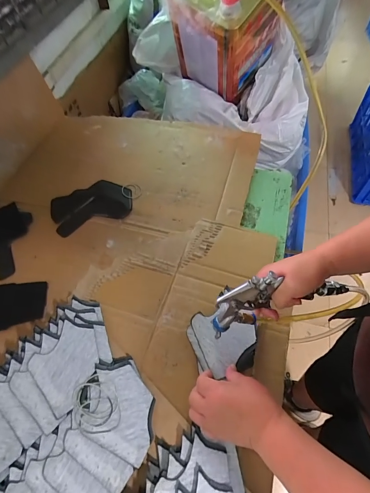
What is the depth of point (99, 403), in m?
0.42
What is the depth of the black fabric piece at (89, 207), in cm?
65.9
